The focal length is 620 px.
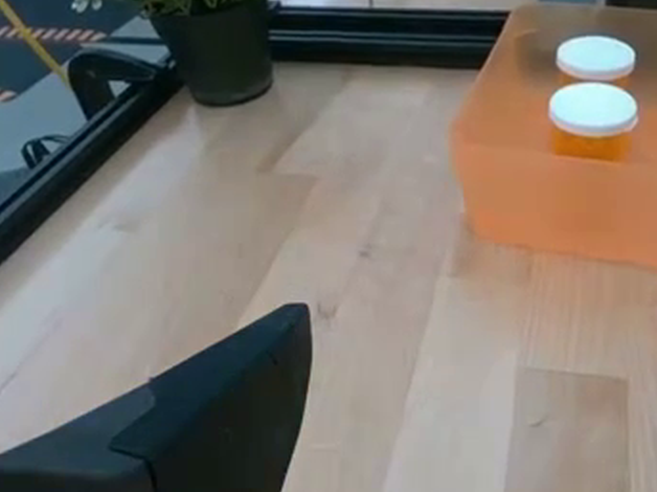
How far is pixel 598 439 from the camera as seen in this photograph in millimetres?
239

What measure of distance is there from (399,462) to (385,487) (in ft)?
0.04

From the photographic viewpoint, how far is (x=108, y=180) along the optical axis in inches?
17.31

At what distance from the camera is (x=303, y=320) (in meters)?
0.11

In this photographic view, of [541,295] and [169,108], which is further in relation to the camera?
[169,108]

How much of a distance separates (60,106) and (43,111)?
0.192ft

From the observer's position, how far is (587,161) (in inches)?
10.40

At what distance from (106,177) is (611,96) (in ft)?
1.07

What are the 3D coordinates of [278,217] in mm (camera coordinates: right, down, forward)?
(-28, -17, 381)

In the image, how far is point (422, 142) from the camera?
0.42 metres

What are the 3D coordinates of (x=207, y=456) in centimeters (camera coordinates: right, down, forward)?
(-1.3, 2.4, 7.5)

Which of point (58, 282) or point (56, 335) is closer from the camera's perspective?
point (56, 335)

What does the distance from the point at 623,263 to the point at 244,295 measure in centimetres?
19.8

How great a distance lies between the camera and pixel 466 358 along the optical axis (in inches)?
11.06

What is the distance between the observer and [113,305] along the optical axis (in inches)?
13.71

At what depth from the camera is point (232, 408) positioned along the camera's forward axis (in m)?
0.08

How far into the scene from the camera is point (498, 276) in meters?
0.31

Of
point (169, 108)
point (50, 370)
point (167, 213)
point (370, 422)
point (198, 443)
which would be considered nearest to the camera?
point (198, 443)

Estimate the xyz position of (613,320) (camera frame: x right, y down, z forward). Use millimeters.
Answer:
(136, 36, 279)

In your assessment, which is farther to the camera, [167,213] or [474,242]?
[167,213]

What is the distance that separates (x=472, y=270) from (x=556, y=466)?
11.3 centimetres

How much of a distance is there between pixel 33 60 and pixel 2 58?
152 millimetres

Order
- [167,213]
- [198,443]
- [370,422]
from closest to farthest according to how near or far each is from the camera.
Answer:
[198,443] < [370,422] < [167,213]
